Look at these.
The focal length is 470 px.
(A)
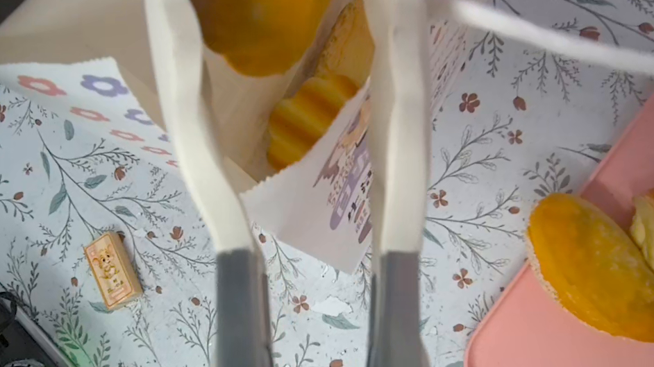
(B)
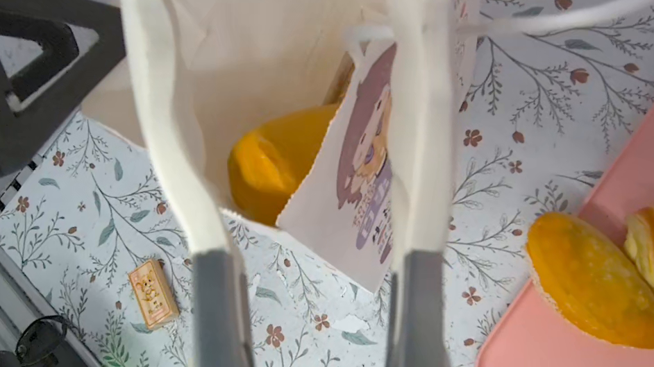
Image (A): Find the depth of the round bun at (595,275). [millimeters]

About 297 millimeters

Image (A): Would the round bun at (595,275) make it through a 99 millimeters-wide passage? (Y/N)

Y

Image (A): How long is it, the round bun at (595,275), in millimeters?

About 113 millimeters

